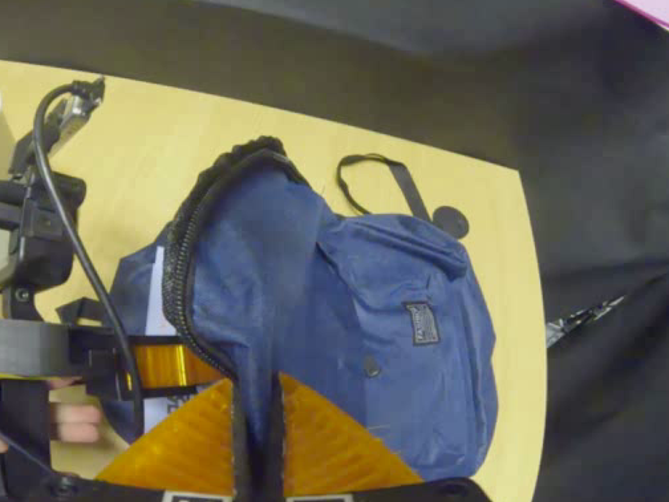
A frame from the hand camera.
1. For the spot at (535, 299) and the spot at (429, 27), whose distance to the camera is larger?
The spot at (535, 299)
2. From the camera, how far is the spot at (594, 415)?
29.0 in
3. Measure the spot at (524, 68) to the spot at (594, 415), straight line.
29.7 in
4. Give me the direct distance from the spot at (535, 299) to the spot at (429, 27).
16.6 in
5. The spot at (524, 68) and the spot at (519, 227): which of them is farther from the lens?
The spot at (519, 227)
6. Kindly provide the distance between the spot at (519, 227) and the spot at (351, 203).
10.8 in
